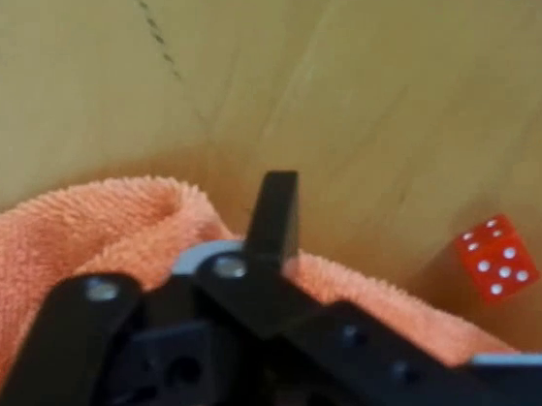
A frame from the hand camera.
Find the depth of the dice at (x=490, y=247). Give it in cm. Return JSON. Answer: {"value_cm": 19}
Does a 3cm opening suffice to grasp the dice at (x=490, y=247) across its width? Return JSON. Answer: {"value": true}
